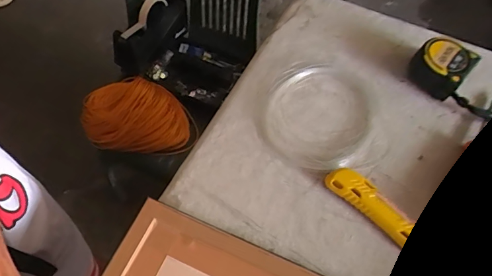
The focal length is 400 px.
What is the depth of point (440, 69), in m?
0.486
